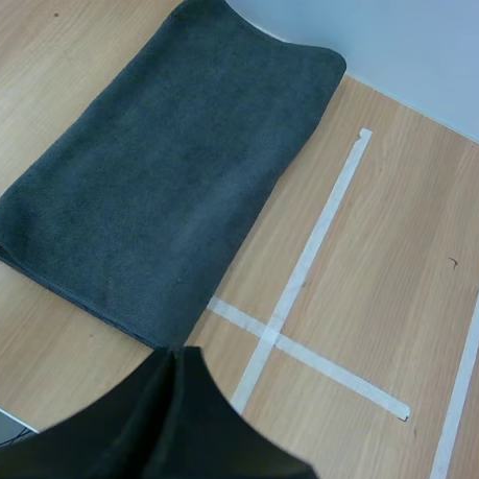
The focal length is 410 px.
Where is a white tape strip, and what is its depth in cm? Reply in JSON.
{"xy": [456, 404], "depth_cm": 33.4}
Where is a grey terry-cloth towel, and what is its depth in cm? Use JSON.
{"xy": [129, 219], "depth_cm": 33.5}
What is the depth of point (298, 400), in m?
0.32
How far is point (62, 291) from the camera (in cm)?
30.5
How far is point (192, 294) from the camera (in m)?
0.32
